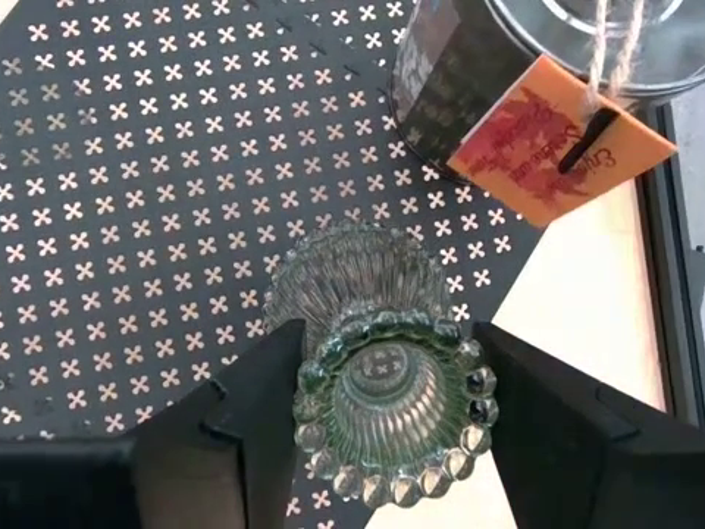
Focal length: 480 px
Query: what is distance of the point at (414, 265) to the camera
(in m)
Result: 0.115
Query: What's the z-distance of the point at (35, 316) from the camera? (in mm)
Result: 171
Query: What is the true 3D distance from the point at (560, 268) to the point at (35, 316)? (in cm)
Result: 31.1
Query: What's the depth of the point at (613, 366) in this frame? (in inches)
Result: 13.3
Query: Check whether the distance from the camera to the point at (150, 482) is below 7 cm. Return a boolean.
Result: True
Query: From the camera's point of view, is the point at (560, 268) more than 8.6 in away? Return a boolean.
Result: True
